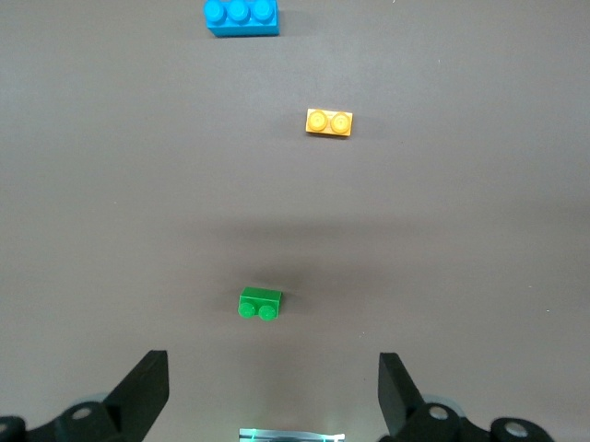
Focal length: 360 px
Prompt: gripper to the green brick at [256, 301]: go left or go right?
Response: left

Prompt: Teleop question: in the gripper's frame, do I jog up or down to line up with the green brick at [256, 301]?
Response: down

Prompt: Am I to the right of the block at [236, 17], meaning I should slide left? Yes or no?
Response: yes

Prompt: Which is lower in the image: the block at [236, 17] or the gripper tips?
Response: the gripper tips

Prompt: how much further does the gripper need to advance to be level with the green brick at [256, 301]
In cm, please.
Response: 38.8 cm

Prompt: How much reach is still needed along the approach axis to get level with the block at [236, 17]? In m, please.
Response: 0.321 m

